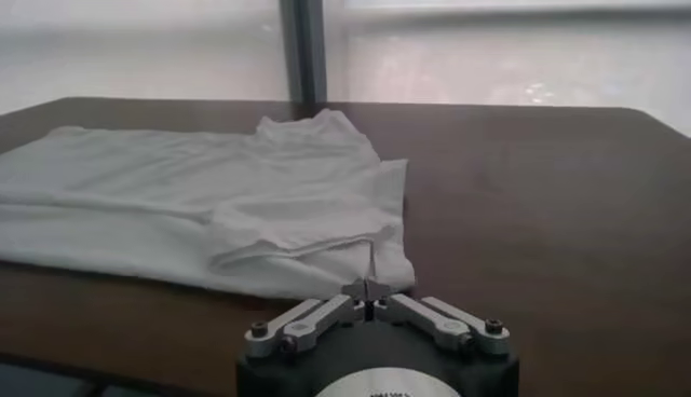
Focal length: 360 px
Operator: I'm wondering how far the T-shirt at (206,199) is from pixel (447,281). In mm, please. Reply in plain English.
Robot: 258 mm
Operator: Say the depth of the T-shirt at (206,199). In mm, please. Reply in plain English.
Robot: It's roughly 379 mm from the lens.
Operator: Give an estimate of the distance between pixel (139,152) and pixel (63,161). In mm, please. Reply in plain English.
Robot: About 100 mm, straight-line.
